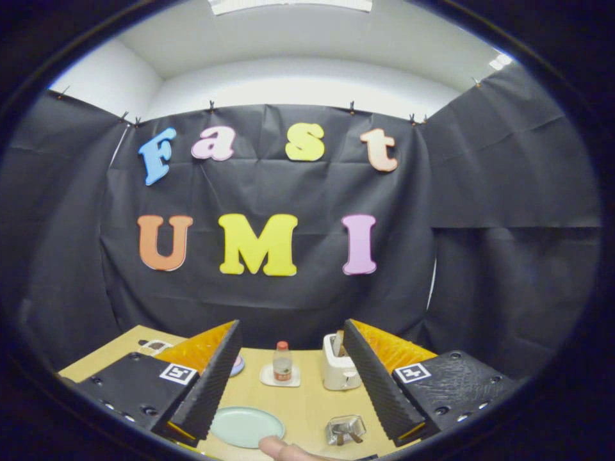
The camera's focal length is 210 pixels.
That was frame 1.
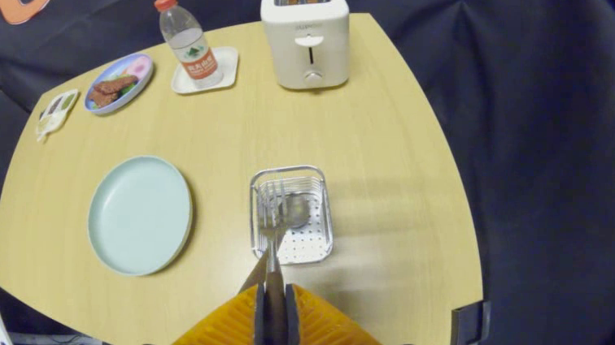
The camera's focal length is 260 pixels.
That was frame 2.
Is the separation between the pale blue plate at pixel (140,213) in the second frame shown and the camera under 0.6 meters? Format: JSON {"estimate": true}
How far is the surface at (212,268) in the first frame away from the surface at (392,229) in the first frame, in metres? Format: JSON {"estimate_m": 0.855}
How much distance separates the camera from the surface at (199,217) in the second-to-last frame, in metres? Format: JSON {"estimate_m": 0.858}
